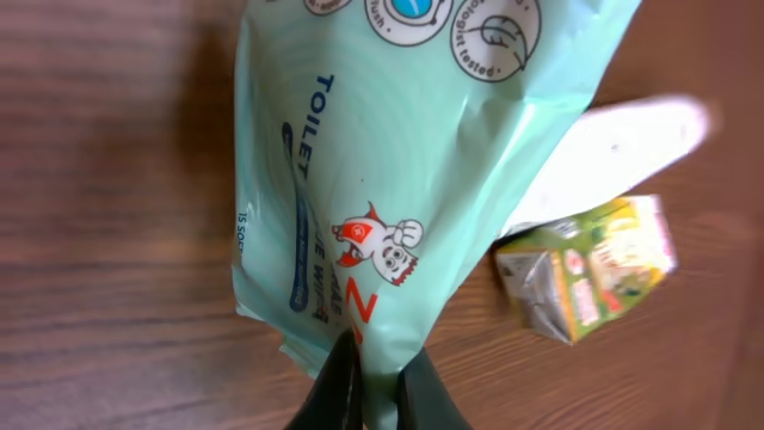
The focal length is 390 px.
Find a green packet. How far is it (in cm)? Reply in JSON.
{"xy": [581, 268], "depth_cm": 21.5}
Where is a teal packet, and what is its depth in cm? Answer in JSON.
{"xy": [412, 99], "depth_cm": 6.6}
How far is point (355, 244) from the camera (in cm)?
7.0
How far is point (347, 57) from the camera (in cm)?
6.8
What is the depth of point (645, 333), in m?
0.393
